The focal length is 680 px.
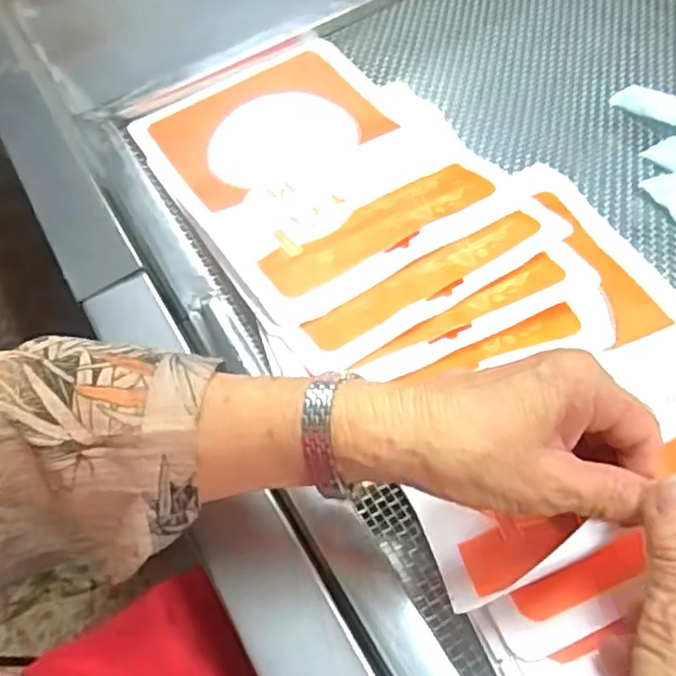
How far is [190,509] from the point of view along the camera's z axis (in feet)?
1.017

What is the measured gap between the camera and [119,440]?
286mm

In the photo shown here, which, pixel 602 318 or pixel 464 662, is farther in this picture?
pixel 602 318

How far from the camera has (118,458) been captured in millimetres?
290

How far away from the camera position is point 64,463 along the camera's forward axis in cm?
28.9

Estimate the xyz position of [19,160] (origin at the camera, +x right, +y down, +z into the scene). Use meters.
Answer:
(-0.262, -0.146, 0.570)

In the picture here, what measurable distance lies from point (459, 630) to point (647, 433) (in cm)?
13.1

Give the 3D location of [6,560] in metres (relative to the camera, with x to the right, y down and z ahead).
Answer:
(-0.148, 0.099, 0.313)

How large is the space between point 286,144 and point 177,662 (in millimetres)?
360

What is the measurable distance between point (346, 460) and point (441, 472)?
38 millimetres

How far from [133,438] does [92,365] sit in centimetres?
3.9

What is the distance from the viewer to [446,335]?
392 millimetres

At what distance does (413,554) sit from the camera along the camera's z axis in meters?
0.351

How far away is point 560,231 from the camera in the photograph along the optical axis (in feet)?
1.411

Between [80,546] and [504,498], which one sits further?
[80,546]

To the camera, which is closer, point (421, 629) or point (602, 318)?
point (421, 629)

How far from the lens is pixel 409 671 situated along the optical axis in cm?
30.8

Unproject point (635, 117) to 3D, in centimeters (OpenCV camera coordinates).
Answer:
(24.4, -18.1, 54.3)

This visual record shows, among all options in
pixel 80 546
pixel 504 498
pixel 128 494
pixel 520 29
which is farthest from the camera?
pixel 520 29

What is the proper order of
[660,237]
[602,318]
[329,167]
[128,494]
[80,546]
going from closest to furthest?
1. [128,494]
2. [80,546]
3. [602,318]
4. [660,237]
5. [329,167]

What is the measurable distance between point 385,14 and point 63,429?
0.530m

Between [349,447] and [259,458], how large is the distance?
0.039 metres

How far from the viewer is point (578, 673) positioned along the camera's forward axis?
0.302 m
